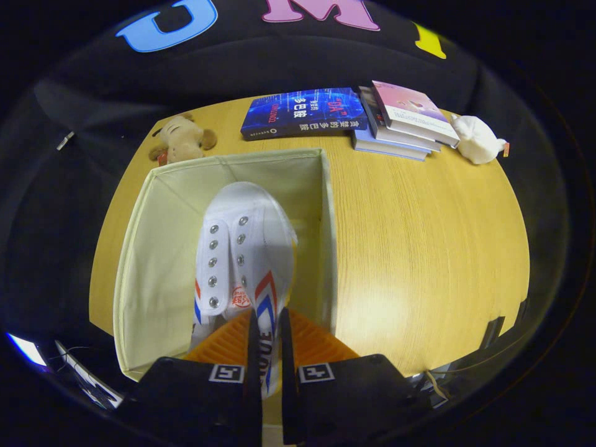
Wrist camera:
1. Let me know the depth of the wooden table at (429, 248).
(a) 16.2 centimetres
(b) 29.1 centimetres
b
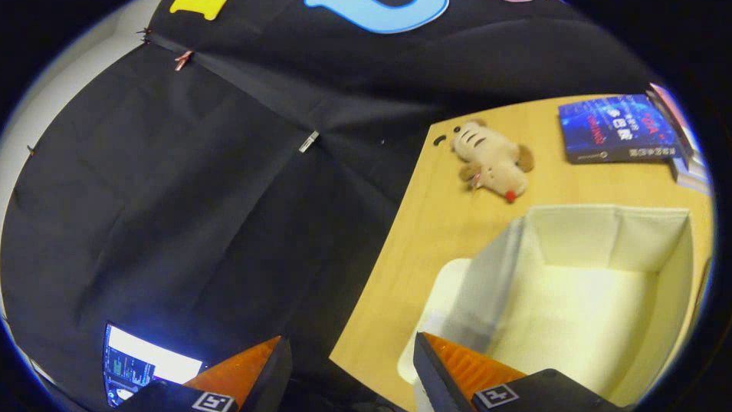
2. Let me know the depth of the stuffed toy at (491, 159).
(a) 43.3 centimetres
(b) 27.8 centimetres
a
